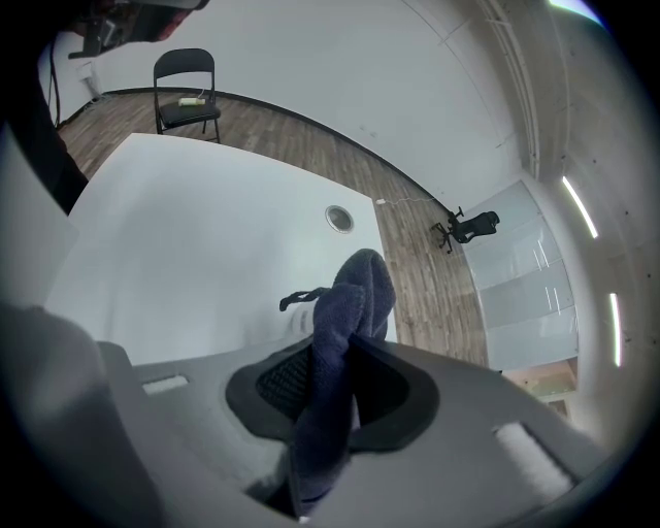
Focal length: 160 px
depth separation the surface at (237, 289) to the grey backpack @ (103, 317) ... no grey backpack visible
spatial distance the surface at (433, 237) to the surface at (259, 204) ... 2838 mm
farther one between the disc and the surface at (431, 183) ... the surface at (431, 183)
the surface at (288, 147) distance from lens ... 1423 mm
